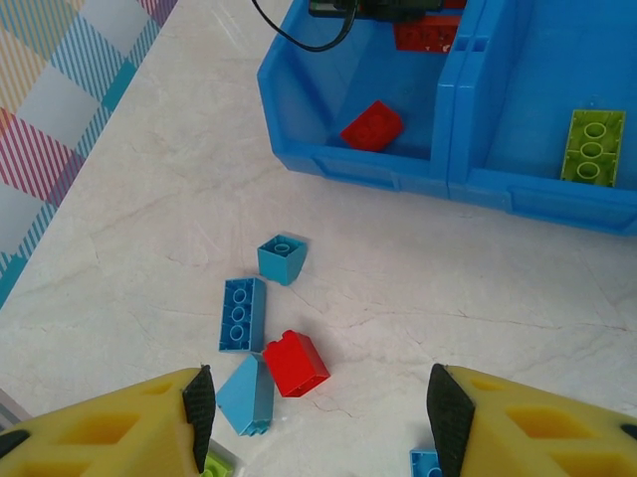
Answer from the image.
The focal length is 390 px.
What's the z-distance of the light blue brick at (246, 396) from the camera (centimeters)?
29.9 centimeters

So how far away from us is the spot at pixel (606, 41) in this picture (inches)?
12.5 inches

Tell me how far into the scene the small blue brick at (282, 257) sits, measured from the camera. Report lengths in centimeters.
33.0 centimeters

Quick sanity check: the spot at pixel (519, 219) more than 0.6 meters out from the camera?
No

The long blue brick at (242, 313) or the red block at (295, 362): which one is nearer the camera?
The red block

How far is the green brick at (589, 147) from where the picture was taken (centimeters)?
27.5 centimeters

